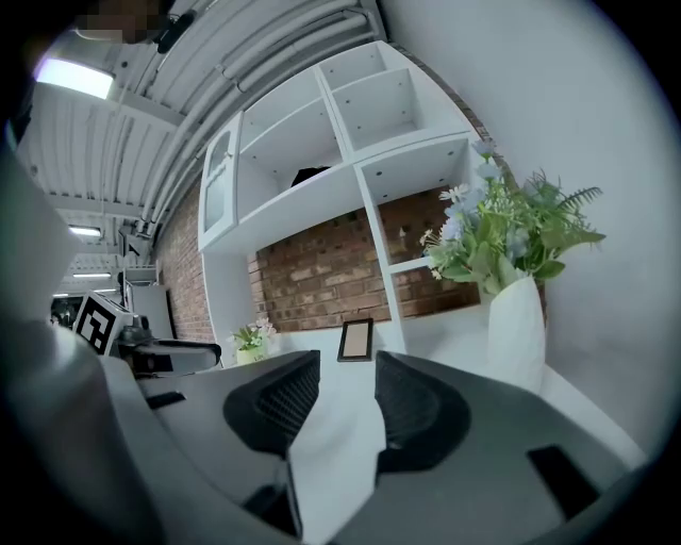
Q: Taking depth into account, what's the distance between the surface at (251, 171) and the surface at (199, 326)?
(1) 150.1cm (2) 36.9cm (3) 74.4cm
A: (1)
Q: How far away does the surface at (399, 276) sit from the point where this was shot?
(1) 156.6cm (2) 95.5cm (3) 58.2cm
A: (3)
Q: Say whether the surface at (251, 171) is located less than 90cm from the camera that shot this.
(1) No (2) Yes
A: (2)
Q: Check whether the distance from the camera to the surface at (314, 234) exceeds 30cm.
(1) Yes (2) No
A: (1)
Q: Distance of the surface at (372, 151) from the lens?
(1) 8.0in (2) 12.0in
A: (2)
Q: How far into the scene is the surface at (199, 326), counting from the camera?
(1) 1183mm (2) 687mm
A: (1)
